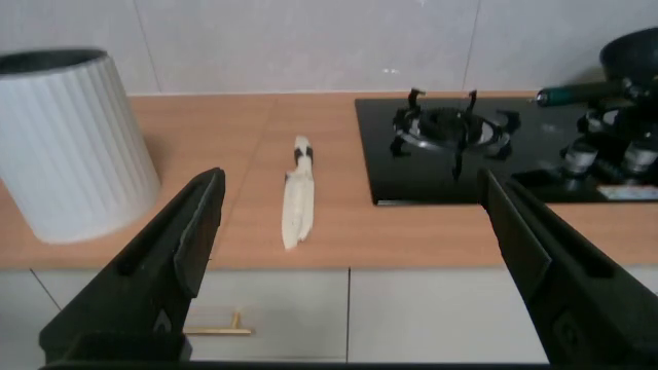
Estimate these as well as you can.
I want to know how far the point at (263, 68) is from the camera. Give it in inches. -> Approximately 34 inches
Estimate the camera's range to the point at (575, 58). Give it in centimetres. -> Approximately 85 centimetres
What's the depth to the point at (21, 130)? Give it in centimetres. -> Approximately 32 centimetres
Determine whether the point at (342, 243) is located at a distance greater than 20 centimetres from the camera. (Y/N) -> Y
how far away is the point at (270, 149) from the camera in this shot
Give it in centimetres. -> Approximately 60 centimetres
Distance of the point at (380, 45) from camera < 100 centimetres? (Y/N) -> Y
